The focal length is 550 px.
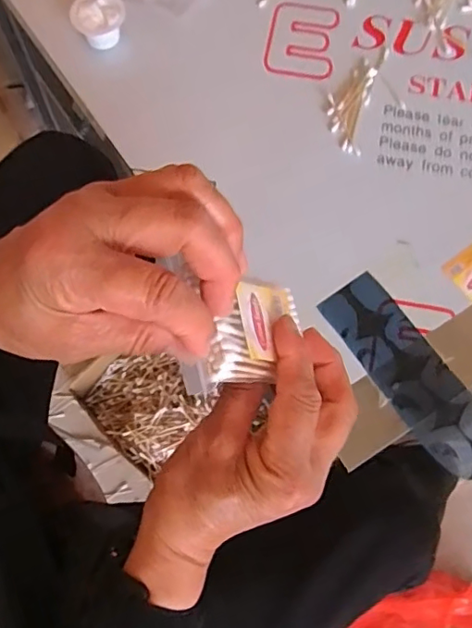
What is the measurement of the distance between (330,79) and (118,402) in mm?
569

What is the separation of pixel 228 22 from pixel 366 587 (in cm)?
55.0

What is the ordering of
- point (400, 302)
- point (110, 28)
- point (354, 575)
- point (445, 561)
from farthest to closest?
point (445, 561), point (110, 28), point (400, 302), point (354, 575)

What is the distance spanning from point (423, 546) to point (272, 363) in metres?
0.270

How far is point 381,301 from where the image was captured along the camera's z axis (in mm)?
497

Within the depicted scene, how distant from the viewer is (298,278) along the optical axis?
1.624 ft

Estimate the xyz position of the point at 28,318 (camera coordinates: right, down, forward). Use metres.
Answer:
(-0.083, 0.002, 0.214)

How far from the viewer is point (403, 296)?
49.6cm

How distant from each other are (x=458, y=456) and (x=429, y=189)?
0.249 m

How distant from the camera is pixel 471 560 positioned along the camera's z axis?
2.749 ft

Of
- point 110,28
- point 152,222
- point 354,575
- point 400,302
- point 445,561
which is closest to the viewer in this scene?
point 152,222

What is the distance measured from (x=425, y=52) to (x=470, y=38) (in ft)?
0.159

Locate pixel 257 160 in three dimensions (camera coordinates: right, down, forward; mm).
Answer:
(20, -147, 541)

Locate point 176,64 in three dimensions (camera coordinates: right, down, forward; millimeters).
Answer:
(-61, -250, 569)

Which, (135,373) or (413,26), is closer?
(413,26)

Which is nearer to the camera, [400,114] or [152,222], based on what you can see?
[152,222]

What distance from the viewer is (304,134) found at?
553 mm

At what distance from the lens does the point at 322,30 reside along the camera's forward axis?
59.4 centimetres

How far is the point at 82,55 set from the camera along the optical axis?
0.586 m

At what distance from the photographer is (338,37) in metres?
0.592

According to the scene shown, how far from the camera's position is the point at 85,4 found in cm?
56.4

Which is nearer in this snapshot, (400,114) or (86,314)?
(86,314)

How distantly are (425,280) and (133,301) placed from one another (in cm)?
36.5
